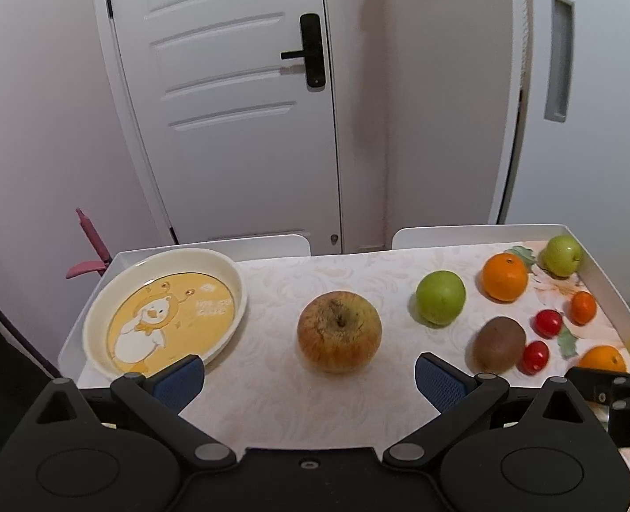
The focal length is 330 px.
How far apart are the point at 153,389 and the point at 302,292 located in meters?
0.28

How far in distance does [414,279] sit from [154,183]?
1.23 m

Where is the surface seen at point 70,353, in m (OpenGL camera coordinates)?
(-0.272, -0.102, -0.281)

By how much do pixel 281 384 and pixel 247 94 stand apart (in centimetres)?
107.4

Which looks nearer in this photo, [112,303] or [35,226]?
[112,303]

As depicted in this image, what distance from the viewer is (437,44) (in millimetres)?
541

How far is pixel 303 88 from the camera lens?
1.06 m

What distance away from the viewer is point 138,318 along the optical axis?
351mm

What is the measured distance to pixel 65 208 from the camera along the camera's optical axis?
783mm

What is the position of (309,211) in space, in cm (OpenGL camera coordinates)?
(-2.2, 18.8, -137.9)

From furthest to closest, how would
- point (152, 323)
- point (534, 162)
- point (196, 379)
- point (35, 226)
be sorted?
point (35, 226) → point (534, 162) → point (152, 323) → point (196, 379)

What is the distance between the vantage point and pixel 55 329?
694 millimetres

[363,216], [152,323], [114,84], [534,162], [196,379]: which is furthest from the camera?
[363,216]

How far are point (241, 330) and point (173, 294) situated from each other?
0.11 meters

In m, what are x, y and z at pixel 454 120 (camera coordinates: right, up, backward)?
(0.263, 0.262, -0.550)

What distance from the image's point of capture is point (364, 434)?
0.779 ft

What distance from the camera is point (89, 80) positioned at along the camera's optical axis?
2.751 feet

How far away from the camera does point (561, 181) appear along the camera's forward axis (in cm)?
42.4

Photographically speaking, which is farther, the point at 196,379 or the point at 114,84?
the point at 114,84

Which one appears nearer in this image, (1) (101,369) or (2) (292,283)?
(1) (101,369)

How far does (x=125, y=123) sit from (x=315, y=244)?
0.98 meters

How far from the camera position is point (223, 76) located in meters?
1.02

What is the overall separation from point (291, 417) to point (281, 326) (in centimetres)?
10.5
